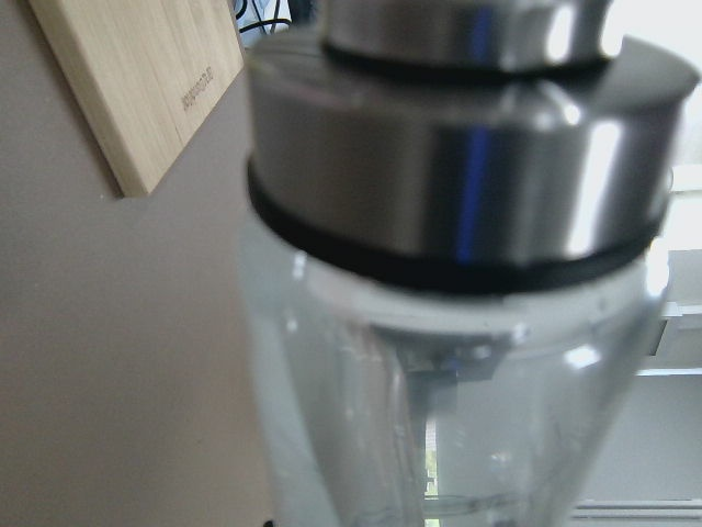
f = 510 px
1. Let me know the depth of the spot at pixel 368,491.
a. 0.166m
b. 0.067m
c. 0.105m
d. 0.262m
d
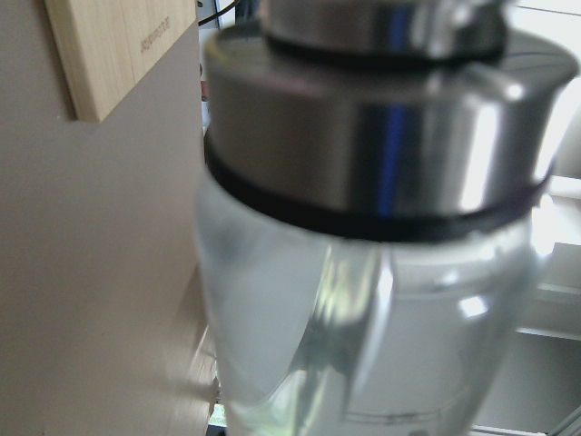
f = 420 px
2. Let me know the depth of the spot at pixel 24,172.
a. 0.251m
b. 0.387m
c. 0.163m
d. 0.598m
a
